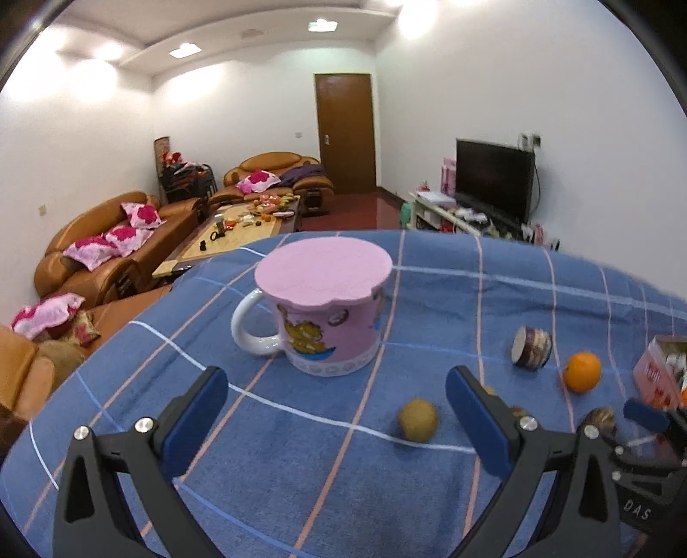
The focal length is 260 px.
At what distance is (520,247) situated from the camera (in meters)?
0.247

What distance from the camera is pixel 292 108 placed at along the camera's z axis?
10.701ft

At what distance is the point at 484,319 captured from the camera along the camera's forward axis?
232mm

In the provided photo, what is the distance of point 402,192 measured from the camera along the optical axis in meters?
3.295

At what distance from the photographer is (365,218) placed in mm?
3082

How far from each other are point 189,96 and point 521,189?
4.510 meters

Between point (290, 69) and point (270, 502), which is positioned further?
point (290, 69)

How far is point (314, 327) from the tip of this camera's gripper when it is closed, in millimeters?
46

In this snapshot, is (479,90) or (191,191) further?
(191,191)

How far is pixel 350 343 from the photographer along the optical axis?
0.609 ft

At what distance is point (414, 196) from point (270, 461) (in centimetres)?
225.4

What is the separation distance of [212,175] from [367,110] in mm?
2629

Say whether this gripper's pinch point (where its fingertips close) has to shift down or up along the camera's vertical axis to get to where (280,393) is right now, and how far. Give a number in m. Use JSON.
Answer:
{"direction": "down", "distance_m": 0.043}

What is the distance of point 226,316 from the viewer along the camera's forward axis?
0.244m

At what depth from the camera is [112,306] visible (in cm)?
101.0

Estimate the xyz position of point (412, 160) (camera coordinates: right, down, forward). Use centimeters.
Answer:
(93.4, -161.6, 280.9)

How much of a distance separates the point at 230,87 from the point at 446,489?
4.608 metres

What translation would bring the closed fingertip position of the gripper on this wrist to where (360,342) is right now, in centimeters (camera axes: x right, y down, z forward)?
(1.8, 0.1, 6.0)

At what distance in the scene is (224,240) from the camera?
146.1 cm

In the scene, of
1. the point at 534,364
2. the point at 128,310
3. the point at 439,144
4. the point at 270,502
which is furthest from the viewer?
the point at 439,144

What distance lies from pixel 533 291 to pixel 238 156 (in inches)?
167.65

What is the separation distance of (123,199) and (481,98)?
3.629 m

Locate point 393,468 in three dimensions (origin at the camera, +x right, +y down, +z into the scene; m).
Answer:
(0.036, 0.108, 0.132)

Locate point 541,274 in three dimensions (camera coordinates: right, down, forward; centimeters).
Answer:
(22.4, -2.1, 22.2)

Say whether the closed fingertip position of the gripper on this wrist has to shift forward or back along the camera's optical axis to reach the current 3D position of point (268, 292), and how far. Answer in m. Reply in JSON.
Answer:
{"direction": "forward", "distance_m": 0.037}

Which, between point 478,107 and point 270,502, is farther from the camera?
point 478,107

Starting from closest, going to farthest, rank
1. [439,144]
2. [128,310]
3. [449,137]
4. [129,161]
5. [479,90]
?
[128,310]
[479,90]
[449,137]
[439,144]
[129,161]
